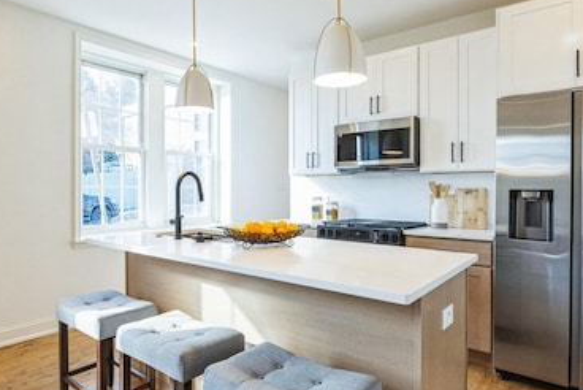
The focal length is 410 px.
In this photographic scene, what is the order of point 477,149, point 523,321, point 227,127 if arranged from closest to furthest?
point 523,321
point 477,149
point 227,127

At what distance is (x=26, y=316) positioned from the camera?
3.24 m

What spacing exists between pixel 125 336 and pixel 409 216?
2790 mm

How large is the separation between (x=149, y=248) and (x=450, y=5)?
289 centimetres

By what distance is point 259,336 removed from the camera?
1.91 metres

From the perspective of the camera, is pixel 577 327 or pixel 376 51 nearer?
pixel 577 327

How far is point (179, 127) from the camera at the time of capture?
4669 millimetres

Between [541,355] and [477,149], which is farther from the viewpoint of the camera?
[477,149]

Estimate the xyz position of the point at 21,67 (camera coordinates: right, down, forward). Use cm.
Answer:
(-218, -103, 322)

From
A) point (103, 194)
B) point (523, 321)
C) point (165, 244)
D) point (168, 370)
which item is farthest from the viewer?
point (103, 194)

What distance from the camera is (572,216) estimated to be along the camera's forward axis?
7.95 feet

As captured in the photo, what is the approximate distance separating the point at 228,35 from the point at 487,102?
7.65 ft

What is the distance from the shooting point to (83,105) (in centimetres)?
379

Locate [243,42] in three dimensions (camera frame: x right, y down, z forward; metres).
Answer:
(-0.49, -1.52, 4.02)

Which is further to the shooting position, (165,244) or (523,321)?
(523,321)

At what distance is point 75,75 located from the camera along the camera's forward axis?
355 cm

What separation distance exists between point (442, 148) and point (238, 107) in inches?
107

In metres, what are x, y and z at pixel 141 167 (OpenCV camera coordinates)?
(-1.58, -0.30, 4.26)

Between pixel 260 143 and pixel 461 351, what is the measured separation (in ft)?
13.3

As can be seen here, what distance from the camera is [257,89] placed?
5436mm

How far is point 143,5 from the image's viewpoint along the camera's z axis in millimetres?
3184

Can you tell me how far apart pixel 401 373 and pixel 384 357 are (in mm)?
76

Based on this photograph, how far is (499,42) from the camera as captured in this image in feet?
9.03
